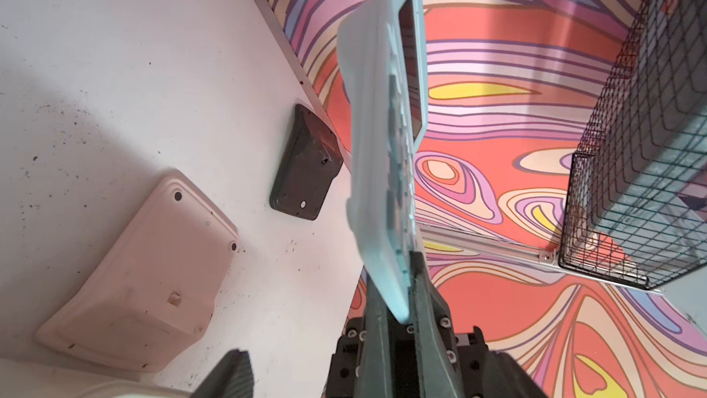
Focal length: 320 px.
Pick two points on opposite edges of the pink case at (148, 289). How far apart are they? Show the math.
Real size ~ 11.1 cm
Edges: (107, 255), (203, 334)
Size in the image = sqrt((203 - 107)**2 + (334 - 255)**2) = 124 px
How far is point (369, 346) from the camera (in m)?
0.16
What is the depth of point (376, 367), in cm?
16.0
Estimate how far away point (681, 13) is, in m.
0.17
